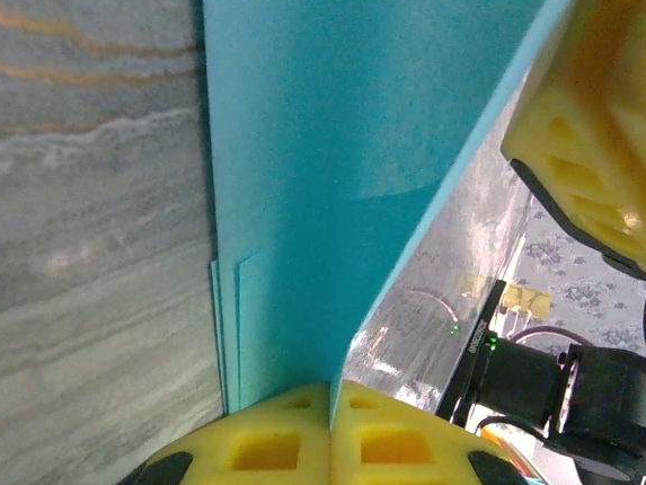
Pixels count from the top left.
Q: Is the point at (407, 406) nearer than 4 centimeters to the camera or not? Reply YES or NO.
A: NO
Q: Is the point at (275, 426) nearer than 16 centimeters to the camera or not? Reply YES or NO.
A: YES
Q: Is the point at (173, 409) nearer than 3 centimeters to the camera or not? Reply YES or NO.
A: NO
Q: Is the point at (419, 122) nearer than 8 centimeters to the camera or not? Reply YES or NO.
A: YES
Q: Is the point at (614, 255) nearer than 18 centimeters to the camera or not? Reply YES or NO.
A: YES
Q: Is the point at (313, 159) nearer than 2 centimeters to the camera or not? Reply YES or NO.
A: NO
